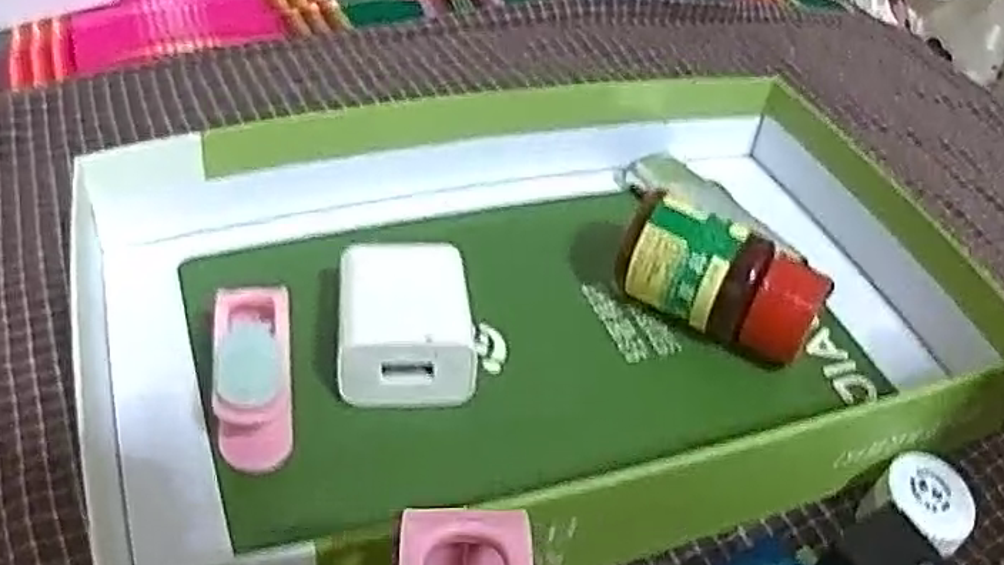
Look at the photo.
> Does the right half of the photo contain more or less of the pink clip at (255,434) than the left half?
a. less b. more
a
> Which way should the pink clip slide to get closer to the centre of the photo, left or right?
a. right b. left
a
